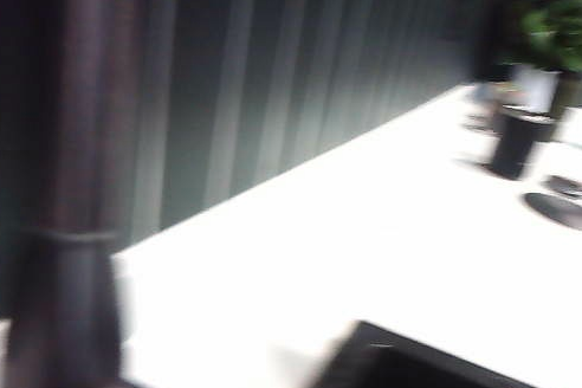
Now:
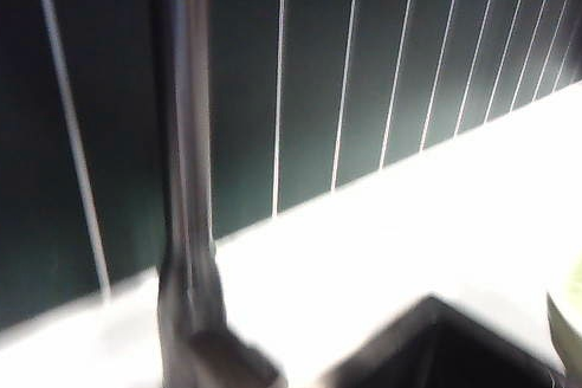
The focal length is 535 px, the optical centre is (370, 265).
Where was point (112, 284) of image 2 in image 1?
out of view
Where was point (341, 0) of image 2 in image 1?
out of view
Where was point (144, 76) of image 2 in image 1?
out of view
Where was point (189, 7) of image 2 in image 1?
out of view
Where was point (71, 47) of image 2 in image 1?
out of view
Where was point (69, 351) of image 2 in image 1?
out of view
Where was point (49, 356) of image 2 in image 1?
out of view
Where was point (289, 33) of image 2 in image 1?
out of view
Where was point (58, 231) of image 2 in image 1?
out of view
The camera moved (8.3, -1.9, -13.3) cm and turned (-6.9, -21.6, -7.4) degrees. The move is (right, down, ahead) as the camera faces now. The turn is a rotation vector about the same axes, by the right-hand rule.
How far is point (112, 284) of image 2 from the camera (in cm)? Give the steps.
Same point in image 1: out of view, so can't triangulate
Depth by eye: about 37.6 cm
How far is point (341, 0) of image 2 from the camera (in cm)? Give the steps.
Same point in image 1: out of view, so can't triangulate
Depth by eye: about 41.1 cm
